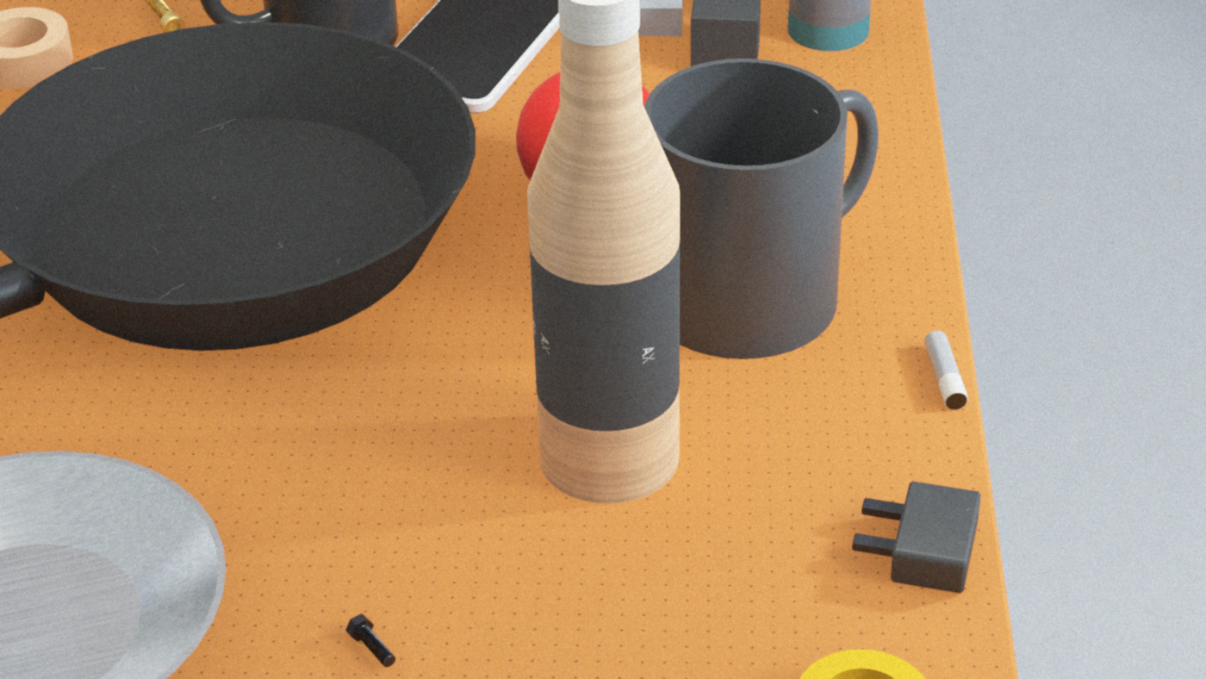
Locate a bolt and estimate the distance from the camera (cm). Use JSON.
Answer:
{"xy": [368, 637], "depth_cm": 91.6}

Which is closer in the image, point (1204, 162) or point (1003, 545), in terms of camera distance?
point (1003, 545)

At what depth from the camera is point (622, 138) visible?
88.8 centimetres

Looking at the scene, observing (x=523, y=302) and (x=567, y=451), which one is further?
(x=523, y=302)

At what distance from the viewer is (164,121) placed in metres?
1.21

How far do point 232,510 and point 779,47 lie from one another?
442mm

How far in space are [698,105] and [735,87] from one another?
0.02 meters

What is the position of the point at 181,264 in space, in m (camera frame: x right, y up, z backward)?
(-0.201, 0.036, -1.116)

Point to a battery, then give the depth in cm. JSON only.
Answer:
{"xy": [945, 370], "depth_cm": 103.3}

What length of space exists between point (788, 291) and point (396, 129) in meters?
0.25

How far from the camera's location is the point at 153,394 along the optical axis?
3.434 ft

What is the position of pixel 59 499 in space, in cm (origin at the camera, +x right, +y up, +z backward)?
(-22.5, -6.6, -97.3)

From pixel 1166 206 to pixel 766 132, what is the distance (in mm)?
1445

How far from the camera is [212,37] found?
120.8 cm

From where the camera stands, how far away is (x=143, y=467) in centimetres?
97.3

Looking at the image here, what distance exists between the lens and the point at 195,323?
3.419 feet

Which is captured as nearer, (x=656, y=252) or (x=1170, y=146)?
(x=656, y=252)

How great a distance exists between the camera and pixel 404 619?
0.93 m

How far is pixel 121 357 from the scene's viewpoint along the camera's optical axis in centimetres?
106.8
